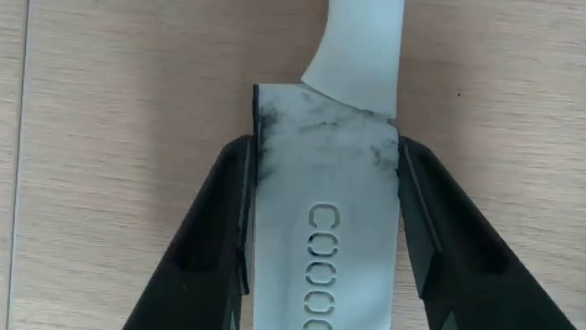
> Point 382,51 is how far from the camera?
12.4 centimetres or so.
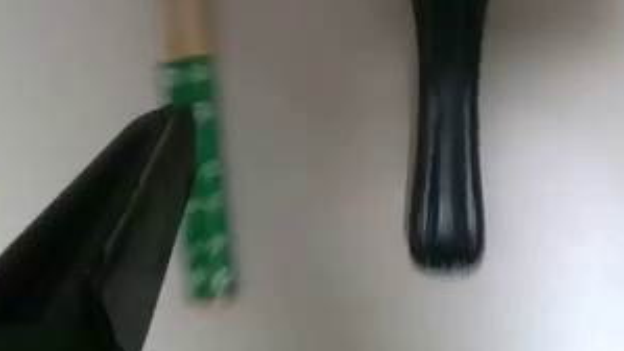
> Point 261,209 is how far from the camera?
21.5 centimetres or so.
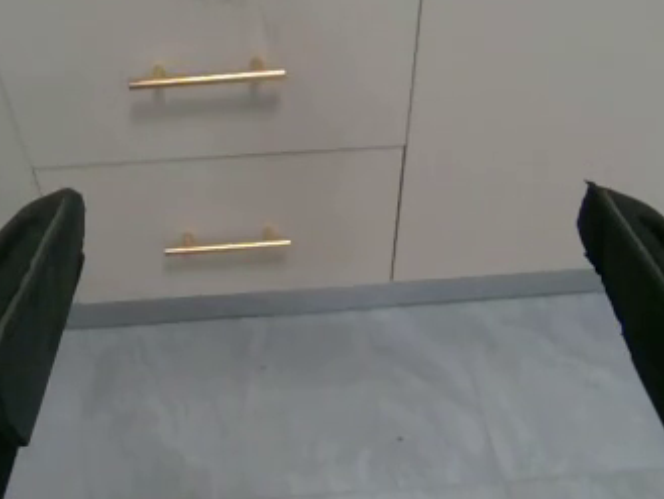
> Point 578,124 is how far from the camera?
72.9 centimetres or so.
